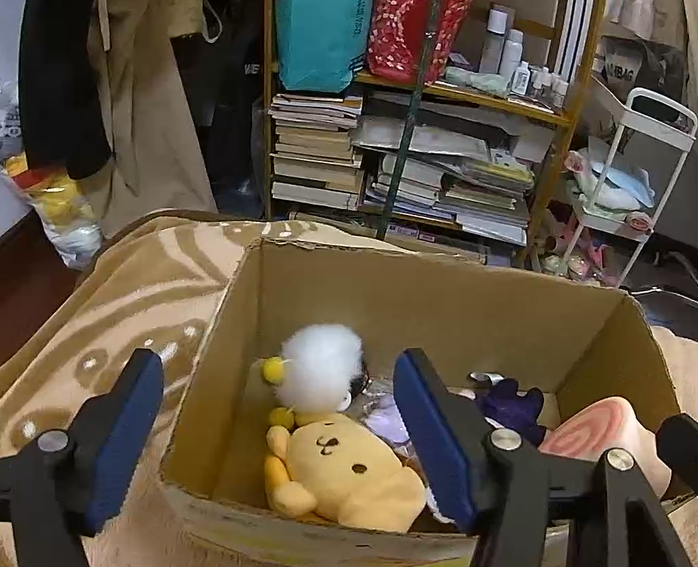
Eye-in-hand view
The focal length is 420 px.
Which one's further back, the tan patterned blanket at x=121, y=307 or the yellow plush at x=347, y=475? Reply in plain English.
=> In this photo, of the tan patterned blanket at x=121, y=307 and the yellow plush at x=347, y=475, the more distant one is the tan patterned blanket.
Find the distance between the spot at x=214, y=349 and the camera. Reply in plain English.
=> The distance from the camera to the spot at x=214, y=349 is 0.171 meters.
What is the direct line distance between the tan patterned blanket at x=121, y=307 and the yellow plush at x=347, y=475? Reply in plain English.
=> The direct distance between the tan patterned blanket at x=121, y=307 and the yellow plush at x=347, y=475 works out to 0.259 meters.
